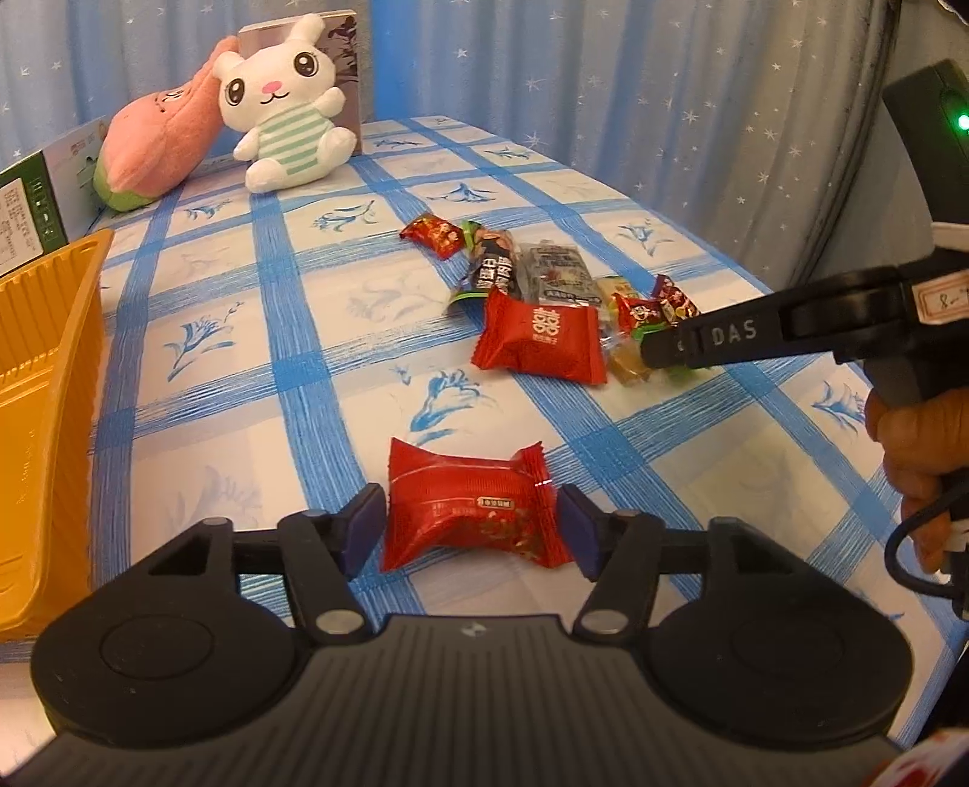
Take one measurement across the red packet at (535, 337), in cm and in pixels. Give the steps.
Real span ≈ 6.3 cm
Edges: (485, 327), (601, 351)
Span in the image = sqrt((601 - 485)^2 + (351 - 327)^2) = 118 px
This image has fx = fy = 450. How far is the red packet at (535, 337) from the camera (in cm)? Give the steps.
Distance = focal length * real span / span in the image = 450 * 6.3 / 118 = 24.0 cm
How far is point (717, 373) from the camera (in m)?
0.241
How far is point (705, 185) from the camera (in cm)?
87.8
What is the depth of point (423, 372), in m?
0.231
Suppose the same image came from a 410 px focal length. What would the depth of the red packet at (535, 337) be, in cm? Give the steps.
Distance = focal length * real span / span in the image = 410 * 6.3 / 118 = 21.9 cm
